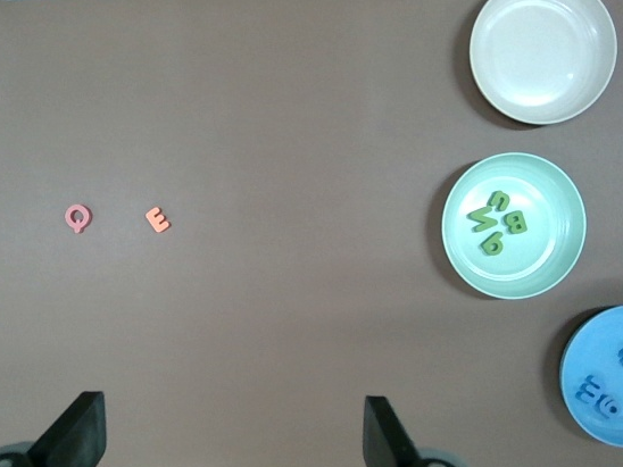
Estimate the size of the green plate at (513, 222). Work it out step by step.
Real size ≈ 19.8 cm
Edge pixels: (514, 152), (514, 298)
Apparent size = 298 - 152 = 146 px
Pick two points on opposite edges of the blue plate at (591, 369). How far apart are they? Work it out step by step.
Real size ≈ 16.3 cm
Edge pixels: (591, 318), (591, 435)
Apparent size = 435 - 318 = 117 px
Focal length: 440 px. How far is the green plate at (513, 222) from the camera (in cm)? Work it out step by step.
Distance from the camera = focal length × real size / apparent size = 440 × 19.8 / 146 = 59.7 cm
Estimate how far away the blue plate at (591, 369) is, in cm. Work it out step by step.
Distance from the camera = focal length × real size / apparent size = 440 × 16.3 / 117 = 61.3 cm
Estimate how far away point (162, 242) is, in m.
0.614
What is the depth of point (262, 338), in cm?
61.8
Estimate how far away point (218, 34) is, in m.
0.609
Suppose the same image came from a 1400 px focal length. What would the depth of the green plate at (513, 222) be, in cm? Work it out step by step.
Distance from the camera = focal length × real size / apparent size = 1400 × 19.8 / 146 = 189.9 cm
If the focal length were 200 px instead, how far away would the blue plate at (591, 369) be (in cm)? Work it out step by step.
Distance from the camera = focal length × real size / apparent size = 200 × 16.3 / 117 = 27.9 cm
